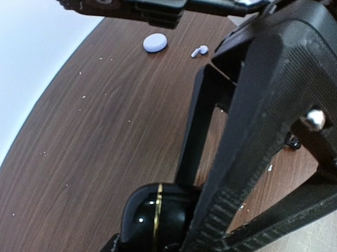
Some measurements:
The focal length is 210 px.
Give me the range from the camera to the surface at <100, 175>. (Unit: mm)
295 mm
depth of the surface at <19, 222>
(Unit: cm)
28.8 cm
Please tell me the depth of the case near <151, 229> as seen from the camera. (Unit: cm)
6.9 cm
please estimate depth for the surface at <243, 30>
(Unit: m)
0.080 m
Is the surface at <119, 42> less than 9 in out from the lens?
no
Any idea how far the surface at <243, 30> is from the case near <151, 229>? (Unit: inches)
3.5 in
